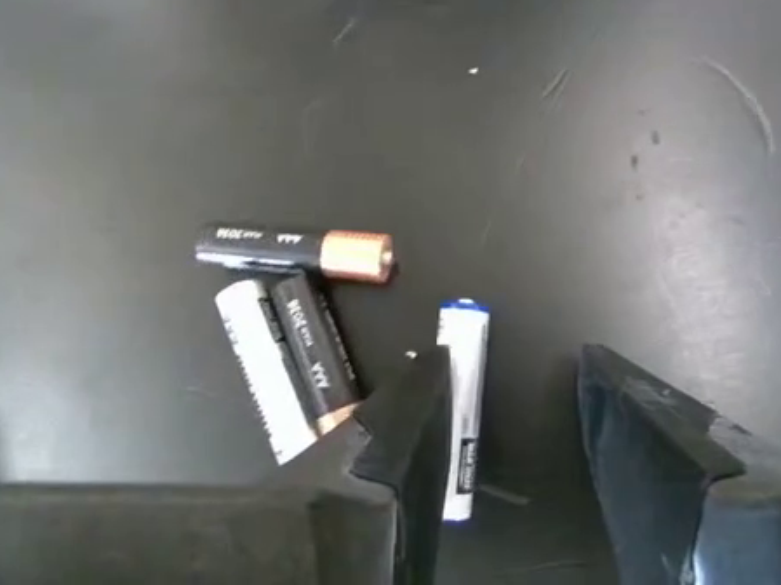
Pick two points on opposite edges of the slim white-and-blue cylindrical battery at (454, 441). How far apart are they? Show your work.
True span ≈ 4.2 cm
Edge pixels: (448, 519), (465, 300)
Span in pixels = sqrt((465 - 448)^2 + (519 - 300)^2) = 220 px
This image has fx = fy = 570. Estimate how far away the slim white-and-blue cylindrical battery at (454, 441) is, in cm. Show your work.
Depth = focal length * true span / span in pixels = 570 * 4.2 / 220 = 10.9 cm
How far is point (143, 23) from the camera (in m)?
0.143
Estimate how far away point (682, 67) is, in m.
0.122
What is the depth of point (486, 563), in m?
0.110
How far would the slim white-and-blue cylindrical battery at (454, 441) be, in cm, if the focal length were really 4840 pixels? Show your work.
Depth = focal length * true span / span in pixels = 4840 * 4.2 / 220 = 92.4 cm
